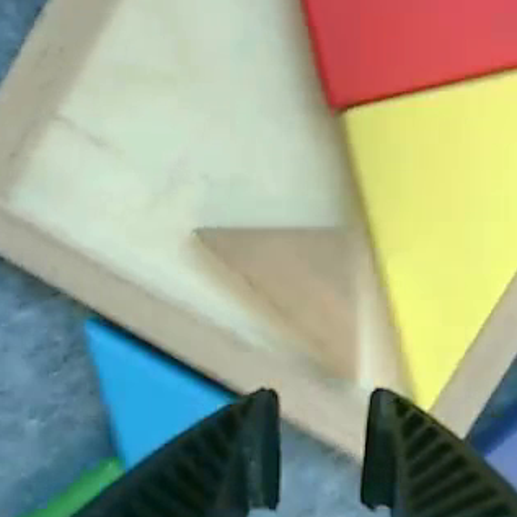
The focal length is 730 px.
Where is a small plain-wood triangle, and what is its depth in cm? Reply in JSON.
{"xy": [299, 269], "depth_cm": 15.9}
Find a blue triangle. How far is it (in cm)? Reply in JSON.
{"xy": [154, 397], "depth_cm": 16.0}
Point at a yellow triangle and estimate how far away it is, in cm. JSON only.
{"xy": [465, 167], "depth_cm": 15.6}
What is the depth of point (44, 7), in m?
0.154
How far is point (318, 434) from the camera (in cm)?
16.3
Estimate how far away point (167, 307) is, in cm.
15.7
